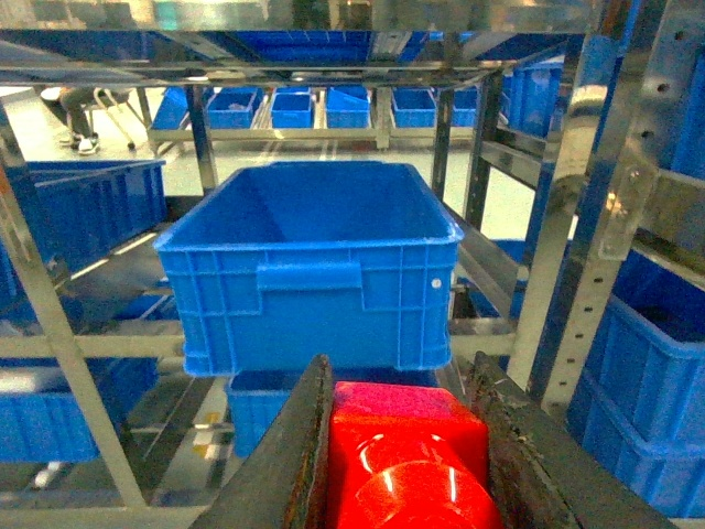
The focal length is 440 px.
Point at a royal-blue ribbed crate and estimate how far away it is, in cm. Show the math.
Position in the image: (313, 266)
Endpoints: (165, 271), (454, 263)
Size in the image = sqrt((454 - 165)^2 + (271 - 263)^2) = 289 px
Actual size: about 30.3 cm
Distance = focal length * actual size / size in the image = 440 * 30.3 / 289 = 46.1 cm
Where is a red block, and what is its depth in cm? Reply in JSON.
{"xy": [404, 459], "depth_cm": 7.4}
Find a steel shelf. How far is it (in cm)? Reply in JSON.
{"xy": [554, 222], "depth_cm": 53.2}
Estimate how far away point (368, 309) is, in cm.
48.0
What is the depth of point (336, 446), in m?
0.080
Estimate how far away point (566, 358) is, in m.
0.685
